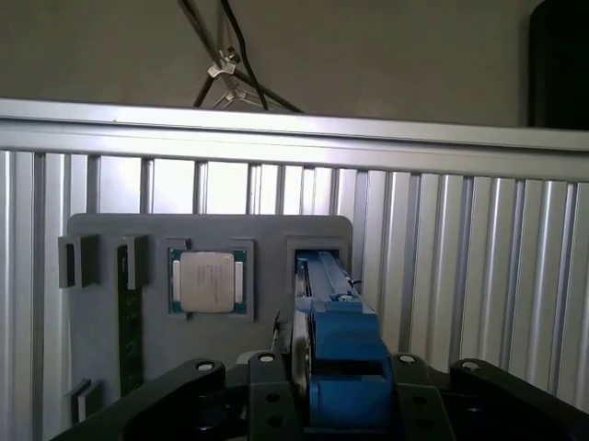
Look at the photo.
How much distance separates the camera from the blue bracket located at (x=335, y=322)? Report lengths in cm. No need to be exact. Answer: About 12 cm.
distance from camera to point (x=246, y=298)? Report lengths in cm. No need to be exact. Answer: About 26 cm.
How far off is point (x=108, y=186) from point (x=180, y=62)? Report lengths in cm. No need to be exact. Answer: About 94 cm.
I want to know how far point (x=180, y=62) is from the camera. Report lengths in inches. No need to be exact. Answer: About 42 in.
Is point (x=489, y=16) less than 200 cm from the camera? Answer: Yes.
